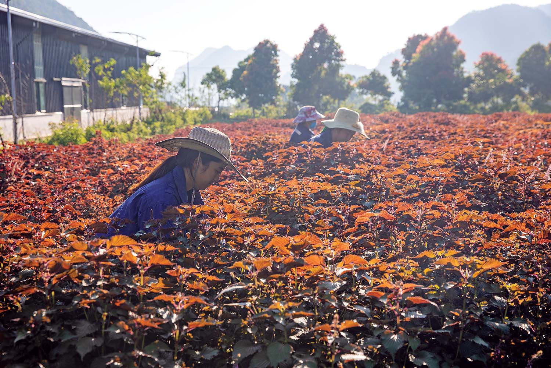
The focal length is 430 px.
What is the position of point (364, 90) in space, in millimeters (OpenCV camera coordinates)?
(8116, -8553, 39125)

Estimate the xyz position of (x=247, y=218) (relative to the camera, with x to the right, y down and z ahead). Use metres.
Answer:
(-0.17, 0.21, 2.60)

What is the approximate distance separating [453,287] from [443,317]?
0.15 metres

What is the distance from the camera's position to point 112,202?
4.32 meters

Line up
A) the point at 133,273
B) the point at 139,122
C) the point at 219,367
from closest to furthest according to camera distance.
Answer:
the point at 219,367 → the point at 133,273 → the point at 139,122

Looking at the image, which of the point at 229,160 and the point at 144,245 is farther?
the point at 229,160

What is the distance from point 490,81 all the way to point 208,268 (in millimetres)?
34499

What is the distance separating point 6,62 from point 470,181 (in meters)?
21.0

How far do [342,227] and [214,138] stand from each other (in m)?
1.16

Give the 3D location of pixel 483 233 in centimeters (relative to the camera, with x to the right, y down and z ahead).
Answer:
(115, 27, 238)

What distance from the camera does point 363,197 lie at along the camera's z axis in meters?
3.31

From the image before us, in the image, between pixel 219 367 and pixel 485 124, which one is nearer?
pixel 219 367

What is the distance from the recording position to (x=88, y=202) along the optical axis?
3.92 metres

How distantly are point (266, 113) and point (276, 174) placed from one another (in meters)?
29.8

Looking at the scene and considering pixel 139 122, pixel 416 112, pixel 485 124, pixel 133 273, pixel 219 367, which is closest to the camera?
pixel 219 367

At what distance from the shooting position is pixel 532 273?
2.08 m

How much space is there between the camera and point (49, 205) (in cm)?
314

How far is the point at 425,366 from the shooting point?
189 centimetres

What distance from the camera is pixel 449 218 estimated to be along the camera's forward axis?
8.52 feet

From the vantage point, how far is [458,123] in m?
11.0

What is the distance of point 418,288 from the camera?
6.47ft

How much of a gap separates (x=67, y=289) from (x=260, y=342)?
0.80 metres
